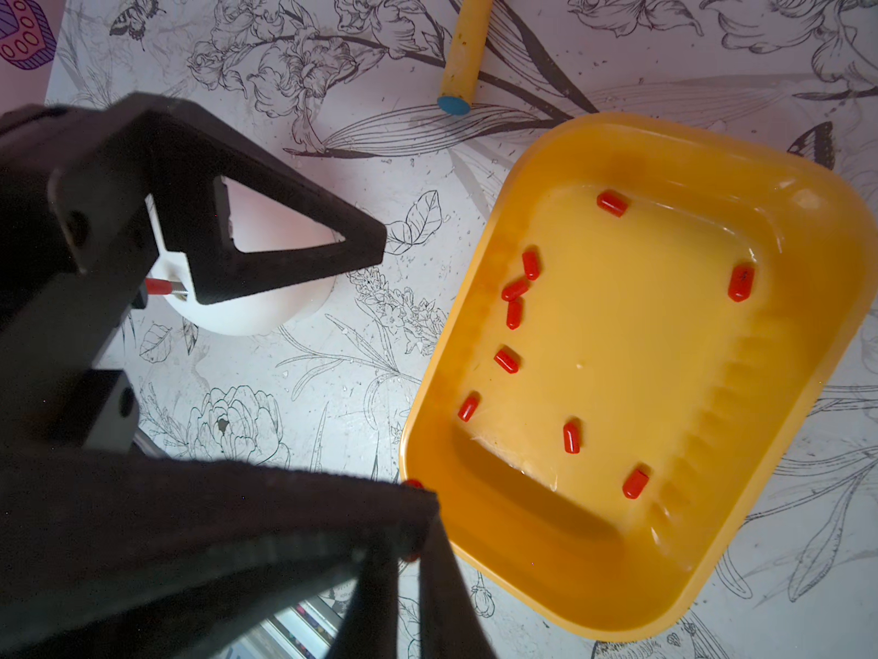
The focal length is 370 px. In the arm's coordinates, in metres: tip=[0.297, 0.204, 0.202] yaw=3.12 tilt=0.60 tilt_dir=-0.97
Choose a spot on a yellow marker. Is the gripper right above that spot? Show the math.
Yellow marker: pixel (462, 51)
Spot straight below the gripper: (504, 401)
Offset right in the image ≈ -0.025 m
Offset up in the image ≈ 0.230 m
Image right, in the arm's axes = (cos(yaw), sin(yaw)) = (cos(3.12), sin(3.12)) = (-1.000, 0.022)
Image up, in the arm's axes = (-sin(yaw), cos(yaw)) = (-0.022, -1.000)
Move = offset right * image right + offset up * image up = -0.025 * (-1.000, 0.022) + 0.230 * (-0.022, -1.000) = (0.020, -0.231) m
New position = tip + move = (0.297, 0.204) + (0.020, -0.231) = (0.317, -0.027) m
Length of the move = sqrt(0.020^2 + (-0.231)^2) = 0.232 m
Lined up (within 0.02 m)? 0.232 >= 0.02, so no
